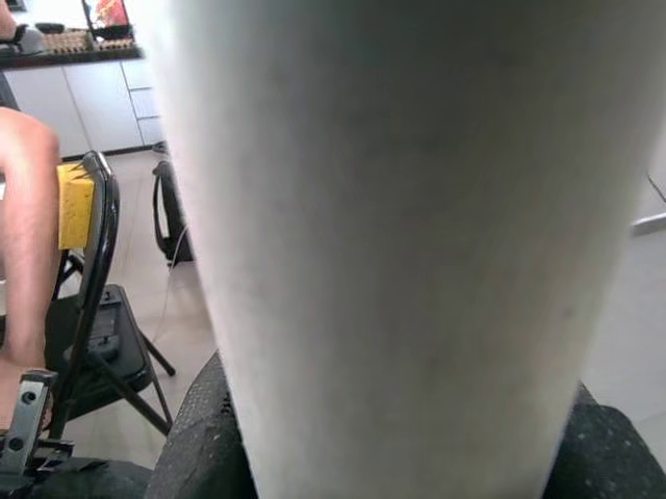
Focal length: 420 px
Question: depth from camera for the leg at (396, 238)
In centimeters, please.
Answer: The leg at (396, 238) sits about 4.9 centimeters away.

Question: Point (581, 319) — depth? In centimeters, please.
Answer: Close to 5.5 centimeters.

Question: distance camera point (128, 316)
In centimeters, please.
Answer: It's roughly 91.8 centimeters from the lens.

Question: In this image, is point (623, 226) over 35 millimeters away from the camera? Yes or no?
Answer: Yes

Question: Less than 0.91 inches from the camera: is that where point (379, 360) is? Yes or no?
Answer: No

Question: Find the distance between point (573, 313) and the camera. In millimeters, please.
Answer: About 53 millimeters.

